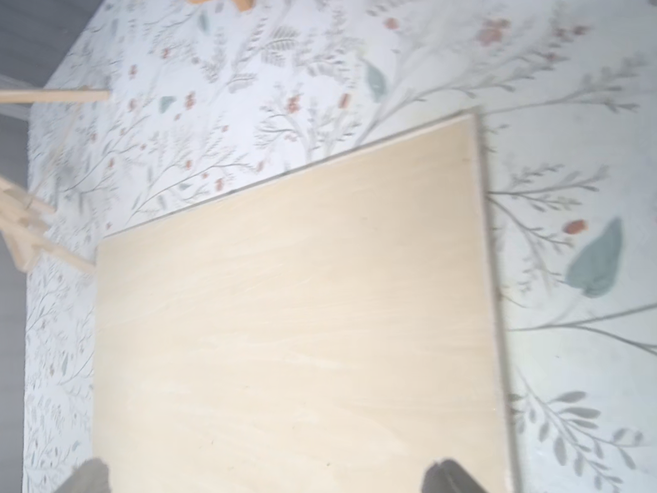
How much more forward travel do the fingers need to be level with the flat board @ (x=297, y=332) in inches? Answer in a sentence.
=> Only counting the approach direction, the flat board @ (x=297, y=332) is forward of the fingertip plane by 7 inches.
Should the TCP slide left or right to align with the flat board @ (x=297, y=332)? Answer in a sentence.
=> Relative to the gripper, the flat board @ (x=297, y=332) is on the right.
